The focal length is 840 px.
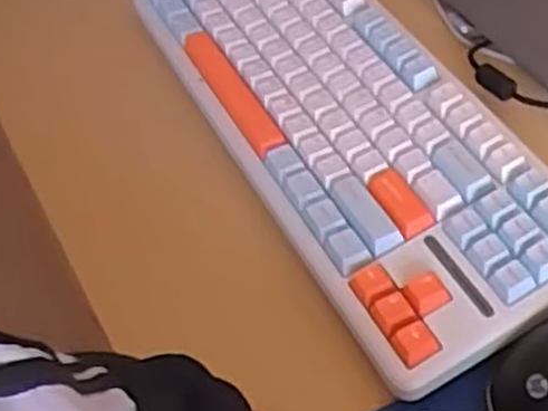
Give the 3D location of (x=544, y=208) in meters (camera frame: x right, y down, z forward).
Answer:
(0.138, 0.002, 0.420)

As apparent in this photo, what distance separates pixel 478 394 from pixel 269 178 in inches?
6.63

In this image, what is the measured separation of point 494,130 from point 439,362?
0.138m

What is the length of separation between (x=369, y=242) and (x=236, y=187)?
16.92 inches

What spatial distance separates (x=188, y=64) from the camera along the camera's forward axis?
55.4 cm

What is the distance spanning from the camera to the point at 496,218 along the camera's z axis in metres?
0.422

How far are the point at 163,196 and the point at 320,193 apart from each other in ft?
1.577

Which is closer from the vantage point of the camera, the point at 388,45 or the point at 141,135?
the point at 388,45

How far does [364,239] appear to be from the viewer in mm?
434

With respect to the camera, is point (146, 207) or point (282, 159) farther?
point (146, 207)

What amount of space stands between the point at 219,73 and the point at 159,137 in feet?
1.104

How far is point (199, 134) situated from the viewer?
0.850 metres

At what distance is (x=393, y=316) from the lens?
405mm

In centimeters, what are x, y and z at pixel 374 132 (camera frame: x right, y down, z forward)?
(5.7, -4.2, 47.7)

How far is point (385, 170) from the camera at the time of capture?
18.07 inches

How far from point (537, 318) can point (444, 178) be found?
0.301 feet

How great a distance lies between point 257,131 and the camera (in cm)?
50.0

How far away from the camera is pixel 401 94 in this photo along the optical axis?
48.8 centimetres

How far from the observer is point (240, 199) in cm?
85.7

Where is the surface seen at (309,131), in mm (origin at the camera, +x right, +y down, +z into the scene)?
(21, -43, 489)

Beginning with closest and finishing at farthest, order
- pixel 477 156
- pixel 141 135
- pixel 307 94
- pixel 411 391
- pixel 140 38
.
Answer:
pixel 411 391 → pixel 477 156 → pixel 307 94 → pixel 140 38 → pixel 141 135

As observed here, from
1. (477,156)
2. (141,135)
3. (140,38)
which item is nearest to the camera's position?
(477,156)

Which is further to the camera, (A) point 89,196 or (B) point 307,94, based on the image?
(A) point 89,196
